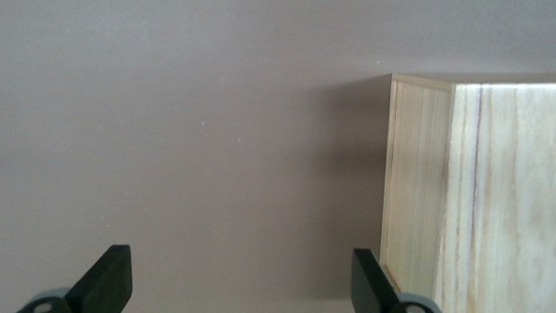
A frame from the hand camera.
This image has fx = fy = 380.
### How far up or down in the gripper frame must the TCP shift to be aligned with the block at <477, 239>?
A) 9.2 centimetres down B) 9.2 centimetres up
A)

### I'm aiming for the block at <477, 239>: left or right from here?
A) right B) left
A)

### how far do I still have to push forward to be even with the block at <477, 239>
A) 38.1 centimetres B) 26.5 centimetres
B)

